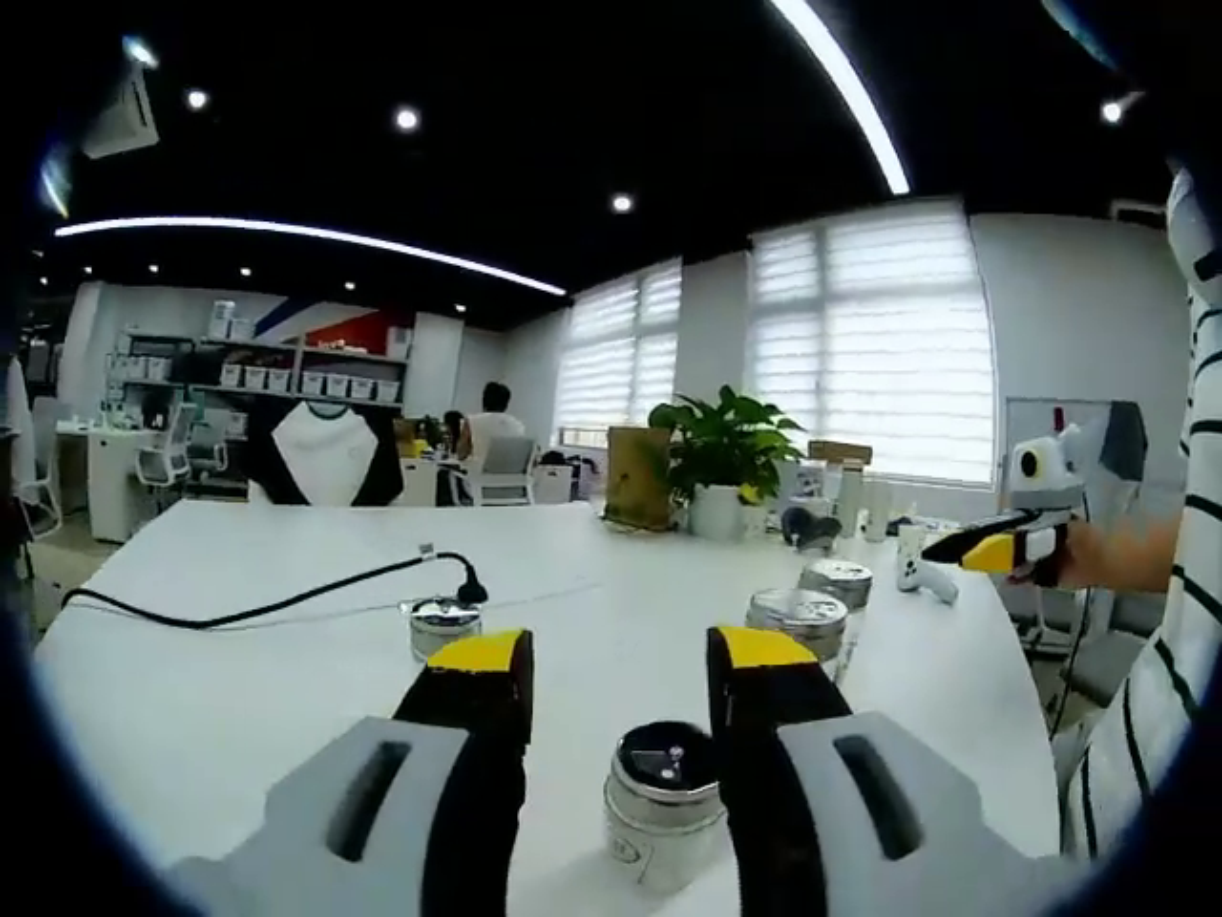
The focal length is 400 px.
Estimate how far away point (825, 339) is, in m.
2.27
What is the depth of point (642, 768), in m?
0.10
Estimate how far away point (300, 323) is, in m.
3.51
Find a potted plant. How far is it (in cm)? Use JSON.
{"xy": [728, 444], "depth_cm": 88.7}
